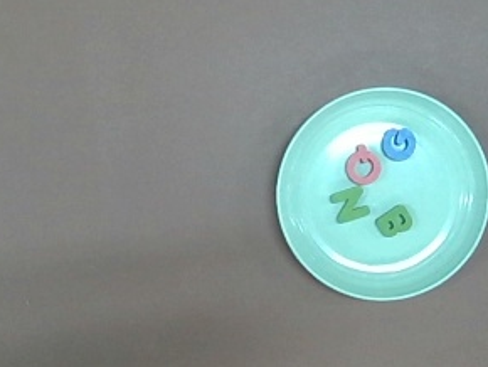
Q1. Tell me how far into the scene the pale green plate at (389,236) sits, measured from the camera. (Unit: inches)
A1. 24.5in

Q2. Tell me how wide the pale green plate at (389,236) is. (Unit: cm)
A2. 19.8cm

